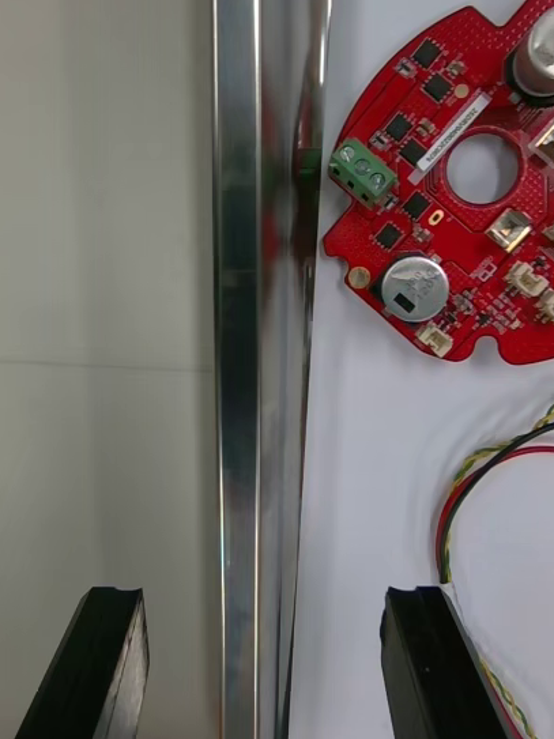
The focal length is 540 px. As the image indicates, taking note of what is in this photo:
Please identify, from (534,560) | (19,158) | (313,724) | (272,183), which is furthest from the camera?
(313,724)

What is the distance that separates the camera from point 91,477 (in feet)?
0.580

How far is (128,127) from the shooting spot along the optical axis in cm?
14.5

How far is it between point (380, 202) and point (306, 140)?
0.083ft

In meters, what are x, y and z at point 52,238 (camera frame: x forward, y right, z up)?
(0.155, -0.066, 0.039)

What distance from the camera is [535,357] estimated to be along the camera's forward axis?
0.144m

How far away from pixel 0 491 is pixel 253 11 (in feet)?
0.533

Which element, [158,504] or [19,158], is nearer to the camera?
[19,158]

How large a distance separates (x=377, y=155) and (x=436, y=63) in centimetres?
2.7

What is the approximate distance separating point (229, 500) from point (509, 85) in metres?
0.128

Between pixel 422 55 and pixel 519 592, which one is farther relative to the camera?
pixel 519 592

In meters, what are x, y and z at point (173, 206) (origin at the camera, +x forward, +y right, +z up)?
(0.151, -0.030, 0.047)

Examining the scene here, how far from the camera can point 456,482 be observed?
17.1 cm

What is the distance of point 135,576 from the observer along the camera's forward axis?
0.614ft

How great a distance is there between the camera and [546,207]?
0.445 ft

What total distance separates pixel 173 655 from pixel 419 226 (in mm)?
169

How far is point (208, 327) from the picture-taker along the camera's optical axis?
0.161m

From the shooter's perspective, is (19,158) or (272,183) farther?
(19,158)

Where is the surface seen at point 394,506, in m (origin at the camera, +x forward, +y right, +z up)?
(0.174, 0.037, -0.044)

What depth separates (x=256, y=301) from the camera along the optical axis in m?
0.126

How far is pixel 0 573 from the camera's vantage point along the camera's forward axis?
189 millimetres

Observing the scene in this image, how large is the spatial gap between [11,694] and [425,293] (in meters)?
0.210

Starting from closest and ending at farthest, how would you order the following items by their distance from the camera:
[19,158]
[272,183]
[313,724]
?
[272,183] → [19,158] → [313,724]
